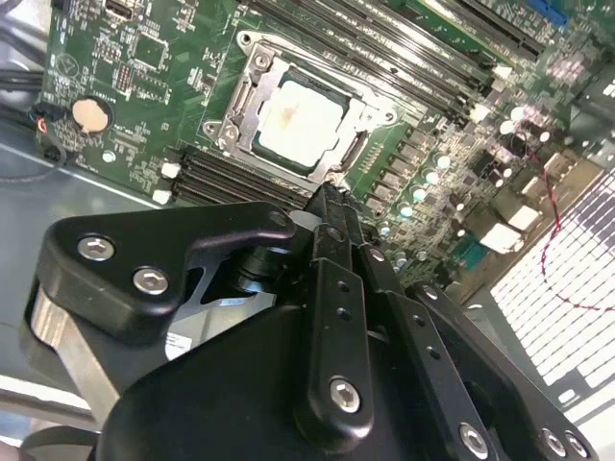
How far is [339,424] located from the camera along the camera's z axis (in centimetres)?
5.8

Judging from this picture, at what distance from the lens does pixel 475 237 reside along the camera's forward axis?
0.900ft

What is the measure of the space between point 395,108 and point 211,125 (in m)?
0.11

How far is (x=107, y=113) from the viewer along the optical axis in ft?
0.73

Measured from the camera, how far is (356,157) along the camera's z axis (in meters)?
0.24

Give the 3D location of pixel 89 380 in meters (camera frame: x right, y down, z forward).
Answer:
(-0.037, 0.026, 0.065)

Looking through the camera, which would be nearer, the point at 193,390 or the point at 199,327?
the point at 193,390

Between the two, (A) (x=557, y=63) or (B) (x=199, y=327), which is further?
(A) (x=557, y=63)

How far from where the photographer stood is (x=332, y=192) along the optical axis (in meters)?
0.16

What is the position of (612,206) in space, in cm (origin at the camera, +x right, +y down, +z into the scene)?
(16.6, -1.2, 20.4)

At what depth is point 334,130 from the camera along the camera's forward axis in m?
0.23

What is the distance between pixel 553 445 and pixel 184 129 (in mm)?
227

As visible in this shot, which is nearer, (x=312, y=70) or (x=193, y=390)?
(x=193, y=390)

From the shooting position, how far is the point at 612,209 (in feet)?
0.67

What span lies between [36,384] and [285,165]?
0.17 metres

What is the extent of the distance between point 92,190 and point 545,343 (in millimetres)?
283

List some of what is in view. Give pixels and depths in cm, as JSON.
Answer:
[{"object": "thin silvery cpu cover", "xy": [253, 93], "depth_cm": 21.8}, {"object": "round silver coin battery", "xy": [92, 115], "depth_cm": 22.3}]

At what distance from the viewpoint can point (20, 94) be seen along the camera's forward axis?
9.26 inches
